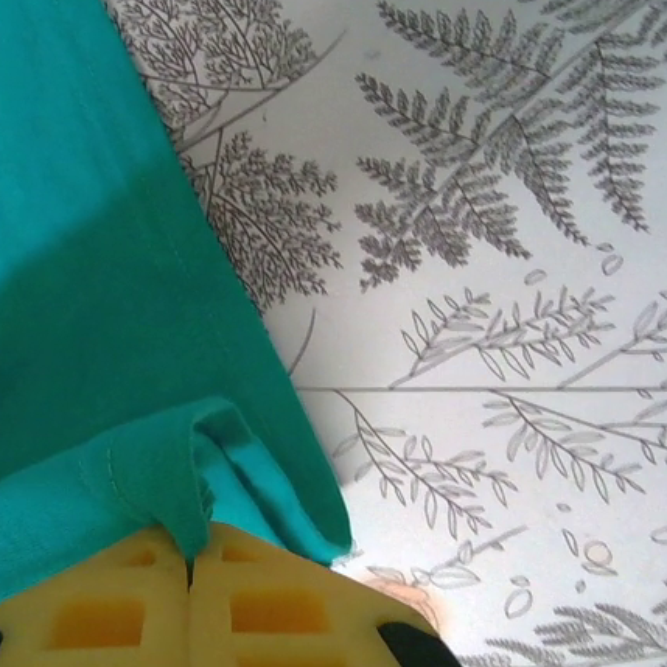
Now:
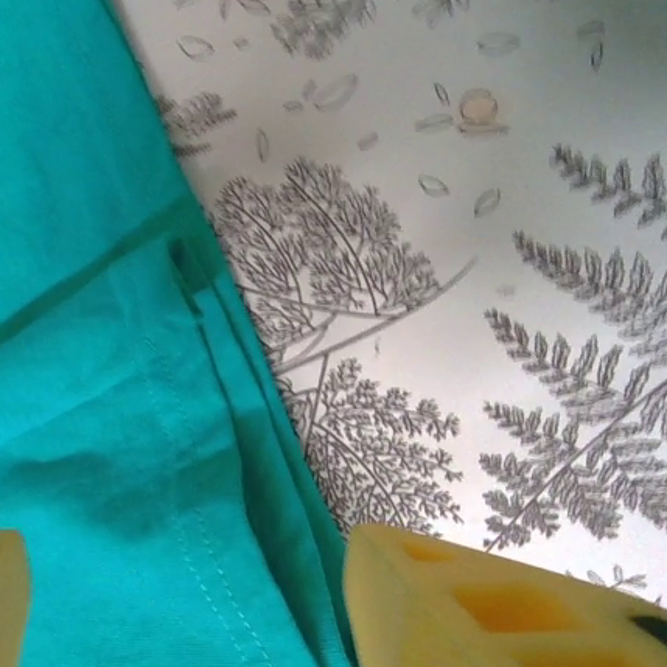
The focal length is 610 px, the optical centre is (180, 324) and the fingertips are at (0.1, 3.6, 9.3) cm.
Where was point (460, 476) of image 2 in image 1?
[339, 226]
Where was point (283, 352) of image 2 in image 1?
[183, 131]
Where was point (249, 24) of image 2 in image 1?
out of view
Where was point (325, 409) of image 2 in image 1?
[222, 180]
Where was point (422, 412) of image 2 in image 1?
[305, 173]
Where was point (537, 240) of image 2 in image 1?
[397, 7]
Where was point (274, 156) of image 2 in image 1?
out of view
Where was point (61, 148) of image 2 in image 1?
out of view
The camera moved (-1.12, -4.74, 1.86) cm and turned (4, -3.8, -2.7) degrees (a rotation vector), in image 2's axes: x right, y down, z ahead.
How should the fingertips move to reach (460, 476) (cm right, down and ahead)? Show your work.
Match in image 1: (339, 226)
Lens distortion: small
Corrected for the turn = (339, 226) rotated by (-4, 3.8, 2.7) degrees = (385, 276)
Disparity in y = 276 - 476 = -200 px
Pixels from centre = 276 - 324 = -48 px
Depth = (focal length · move down - pixels from centre · move ahead) / disparity = (610 · (-4.74) - (-48) · 1.86) / (-200) = (-2891.4 - (-89.28)) / (-200) = -2802.12 / (-200) = 14.0 cm
Right of the camera = (x - centre x) · depth / focal length = (460 - 180) · 14.0 / 610 = 6.4 cm
Down from the camera = (y - centre y) · depth / focal length = (476 - 324) · 14.0 / 610 = 3.5 cm
From the fingertips = (right, down, depth) - fingertips = (6.4, 3.5, 14.0) - (0.1, 3.6, 9.3) = (6.3, -0.1, 4.7) cm
Would closing now pinch that exact spot? no
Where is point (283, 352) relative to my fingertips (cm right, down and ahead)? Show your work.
Match in image 1: (183, 131)
Lens distortion: small
Corrected for the turn = (183, 131) rotated by (-4, 3.8, 2.7) degrees = (231, 178)
Disparity in y = 178 - 352 = -174 px
Pixels from centre = 178 - 324 = -146 px
Depth = (focal length · move down - pixels from centre · move ahead) / disparity = (610 · (-4.74) - (-146) · 1.86) / (-174) = (-2891.4 - (-271.56)) / (-174) = -2619.84 / (-174) = 15.1 cm
Right of the camera = (x - centre x) · depth / focal length = (283 - 180) · 15.1 / 610 = 2.5 cm
Down from the camera = (y - centre y) · depth / focal length = (352 - 324) · 15.1 / 610 = 0.7 cm
From the fingertips = (right, down, depth) - fingertips = (2.5, 0.7, 15.1) - (0.1, 3.6, 9.3) = (2.4, -2.9, 5.8) cm
Would closing now pinch that exact spot? no
